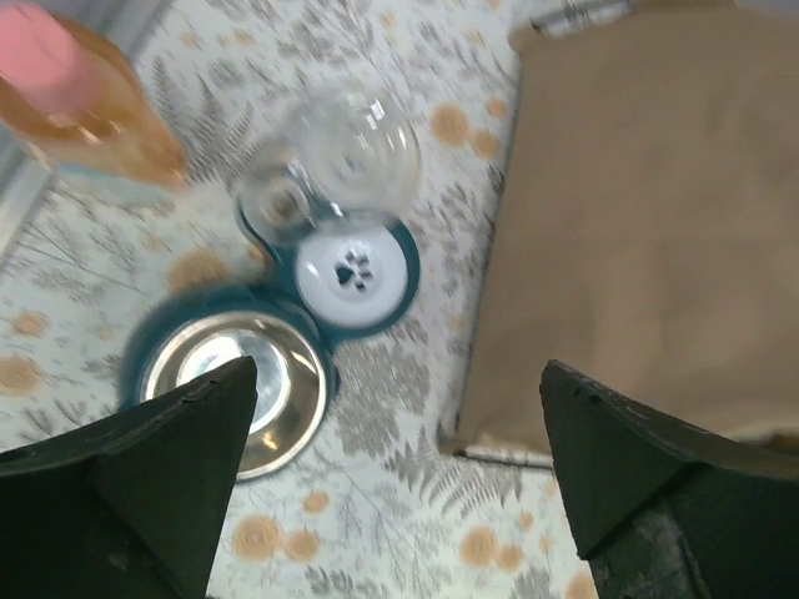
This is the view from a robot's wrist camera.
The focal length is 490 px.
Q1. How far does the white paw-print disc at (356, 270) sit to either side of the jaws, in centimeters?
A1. 3.7 centimeters to the left

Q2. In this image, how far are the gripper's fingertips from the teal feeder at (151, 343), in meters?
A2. 0.231 meters

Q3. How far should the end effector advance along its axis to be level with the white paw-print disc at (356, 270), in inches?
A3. 8.1 inches

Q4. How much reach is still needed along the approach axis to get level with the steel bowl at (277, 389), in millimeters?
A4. 110 millimeters

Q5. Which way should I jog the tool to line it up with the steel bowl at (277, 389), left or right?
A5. left

